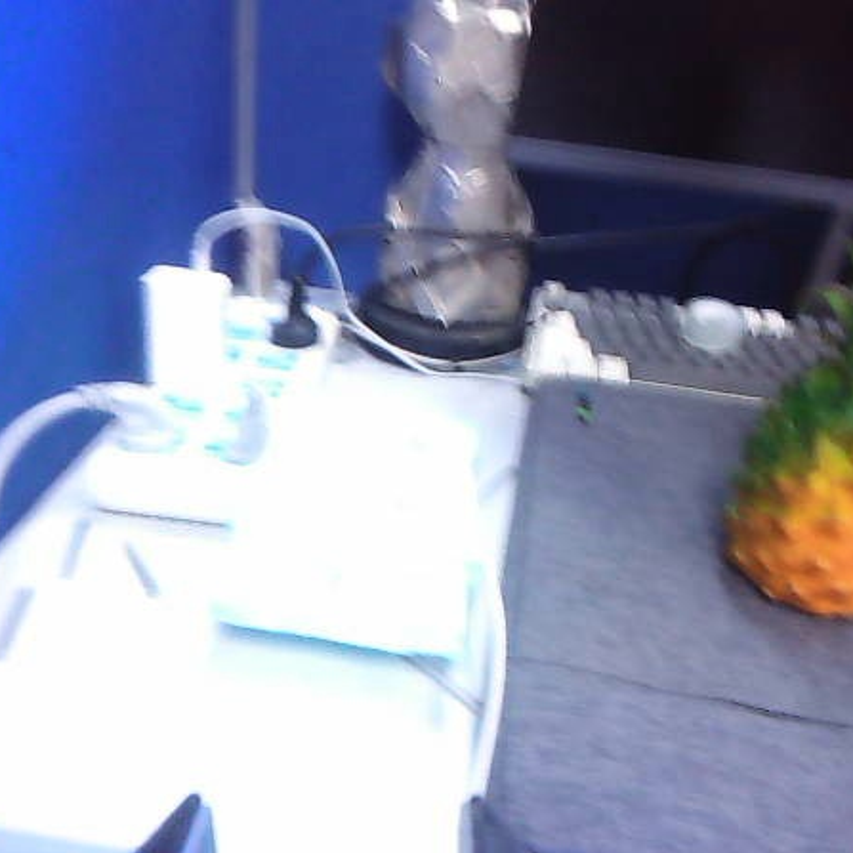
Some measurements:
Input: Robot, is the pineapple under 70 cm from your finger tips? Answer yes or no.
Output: Yes
